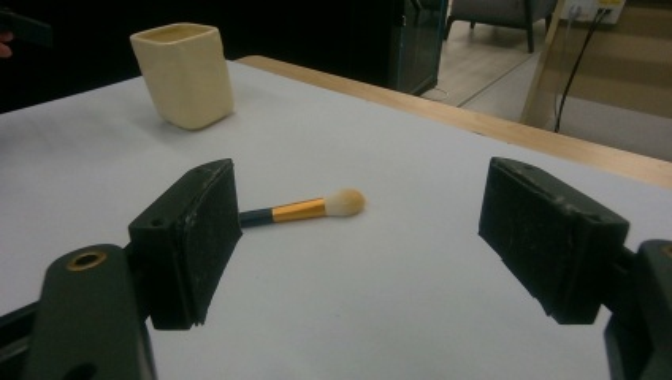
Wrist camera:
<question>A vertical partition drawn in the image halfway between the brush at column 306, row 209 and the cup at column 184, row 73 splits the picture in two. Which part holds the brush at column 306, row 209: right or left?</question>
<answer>right</answer>
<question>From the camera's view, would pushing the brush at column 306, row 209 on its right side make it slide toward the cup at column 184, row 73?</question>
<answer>yes</answer>
